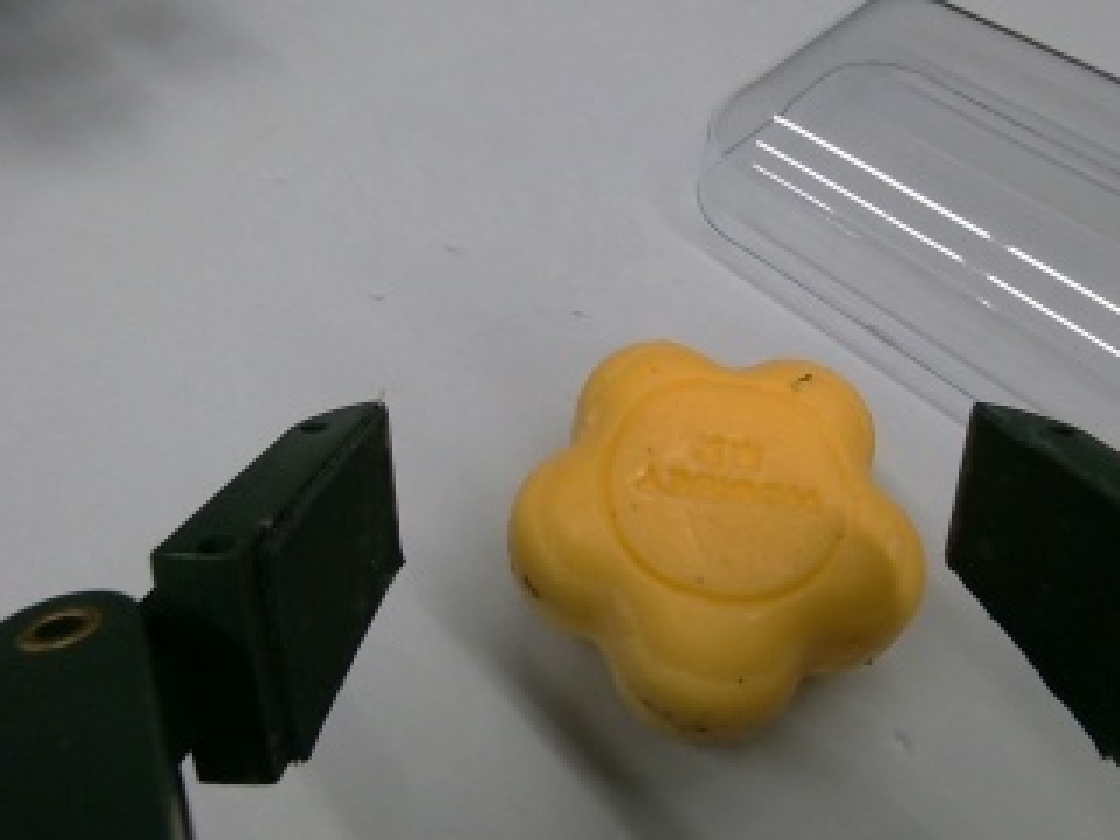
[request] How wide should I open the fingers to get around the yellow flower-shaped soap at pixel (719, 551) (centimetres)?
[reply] Around 6.0 cm
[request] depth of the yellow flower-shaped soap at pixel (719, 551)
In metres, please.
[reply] Around 0.108 m
